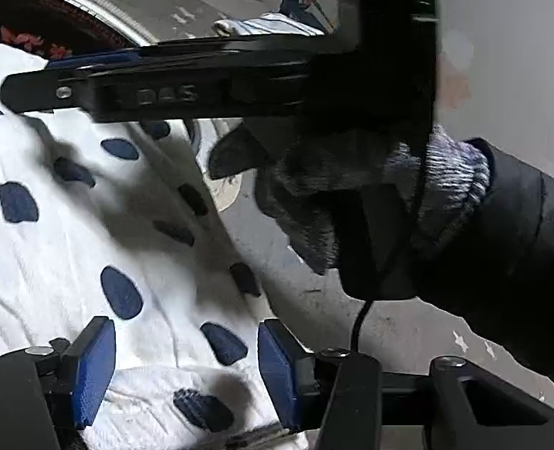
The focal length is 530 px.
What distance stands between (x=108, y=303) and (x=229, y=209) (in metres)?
0.20

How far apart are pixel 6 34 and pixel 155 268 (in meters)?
0.24

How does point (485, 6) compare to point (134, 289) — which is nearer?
point (134, 289)

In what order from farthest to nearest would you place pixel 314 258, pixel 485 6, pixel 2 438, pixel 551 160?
pixel 485 6 > pixel 551 160 > pixel 314 258 > pixel 2 438

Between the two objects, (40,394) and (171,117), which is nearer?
(40,394)

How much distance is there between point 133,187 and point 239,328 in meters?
0.08

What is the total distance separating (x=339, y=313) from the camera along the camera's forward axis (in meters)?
0.37

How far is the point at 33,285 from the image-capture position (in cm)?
14.7

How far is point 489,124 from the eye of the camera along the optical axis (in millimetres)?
2053

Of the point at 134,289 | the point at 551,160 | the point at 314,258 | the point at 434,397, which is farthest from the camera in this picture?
the point at 551,160

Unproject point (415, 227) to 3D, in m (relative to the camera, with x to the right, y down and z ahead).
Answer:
(0.067, 0.002, 0.249)

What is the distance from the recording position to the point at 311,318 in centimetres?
33.6

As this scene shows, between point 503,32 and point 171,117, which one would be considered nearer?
point 171,117

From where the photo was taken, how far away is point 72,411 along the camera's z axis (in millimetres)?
90

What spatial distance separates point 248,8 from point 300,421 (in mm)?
2405

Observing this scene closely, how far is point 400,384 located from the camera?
100 mm

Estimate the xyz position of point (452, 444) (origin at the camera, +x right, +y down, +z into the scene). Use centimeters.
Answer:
(2.8, 3.3, 7.2)

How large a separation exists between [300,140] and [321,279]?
0.584ft

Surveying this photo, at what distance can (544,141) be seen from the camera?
6.197 ft

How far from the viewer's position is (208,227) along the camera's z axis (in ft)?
0.85

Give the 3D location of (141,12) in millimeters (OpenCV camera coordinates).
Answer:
(-143, -233, 531)

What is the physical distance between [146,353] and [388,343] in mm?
267

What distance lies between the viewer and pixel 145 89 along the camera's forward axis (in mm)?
185
